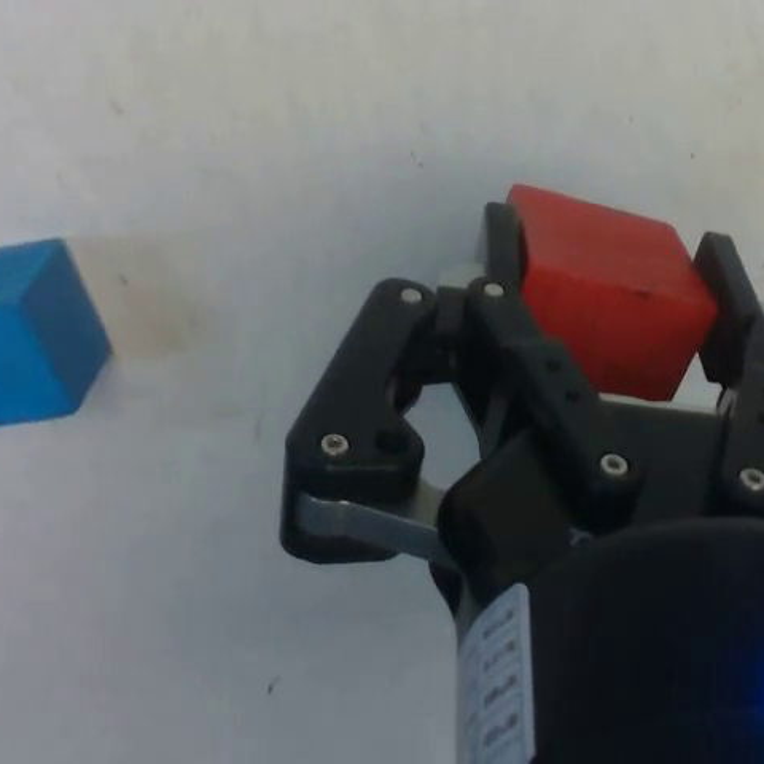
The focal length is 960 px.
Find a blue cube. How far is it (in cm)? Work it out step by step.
Position in the image: (34, 331)
Edge pixels: (44, 241), (44, 419)
Apparent span = 419 − 241 = 178 px
Real span ≈ 6.7 cm
Distance = focal length × real span / apparent span = 960 × 6.7 / 178 = 36.1 cm
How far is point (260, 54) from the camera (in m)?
0.33
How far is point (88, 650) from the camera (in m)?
0.50
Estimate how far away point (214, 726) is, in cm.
54.0
